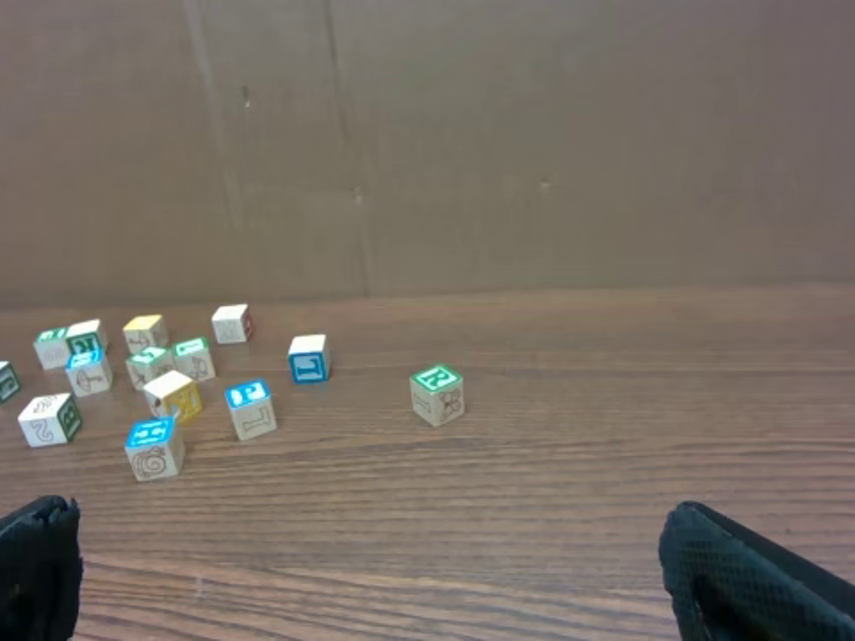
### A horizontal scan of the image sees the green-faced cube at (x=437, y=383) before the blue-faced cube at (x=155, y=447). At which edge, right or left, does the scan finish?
Left

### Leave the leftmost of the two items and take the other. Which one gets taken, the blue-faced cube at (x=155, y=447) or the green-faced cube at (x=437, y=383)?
The green-faced cube

